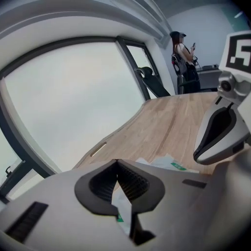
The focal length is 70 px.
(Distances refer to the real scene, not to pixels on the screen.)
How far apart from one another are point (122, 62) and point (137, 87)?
459 millimetres

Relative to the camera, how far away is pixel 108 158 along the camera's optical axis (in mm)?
304

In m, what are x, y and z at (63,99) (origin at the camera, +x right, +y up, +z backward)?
(-0.551, 0.238, -0.507)

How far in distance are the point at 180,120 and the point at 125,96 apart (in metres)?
0.823

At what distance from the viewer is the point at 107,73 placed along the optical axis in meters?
0.767

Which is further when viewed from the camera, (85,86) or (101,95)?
(101,95)

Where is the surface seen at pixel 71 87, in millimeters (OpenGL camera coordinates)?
(-501, 366, -536)

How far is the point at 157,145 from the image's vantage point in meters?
0.265

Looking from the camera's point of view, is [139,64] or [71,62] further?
[139,64]

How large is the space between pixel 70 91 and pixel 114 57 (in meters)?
0.789

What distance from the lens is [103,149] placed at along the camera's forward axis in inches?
14.79

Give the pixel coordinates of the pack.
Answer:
[124,210]

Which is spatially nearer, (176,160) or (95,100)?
(176,160)

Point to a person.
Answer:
(183, 53)

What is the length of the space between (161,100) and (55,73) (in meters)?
0.992

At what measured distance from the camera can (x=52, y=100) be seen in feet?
1.456

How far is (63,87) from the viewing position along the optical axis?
489 millimetres

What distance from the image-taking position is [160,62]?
52.75 inches

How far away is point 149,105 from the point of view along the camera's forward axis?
2.075ft
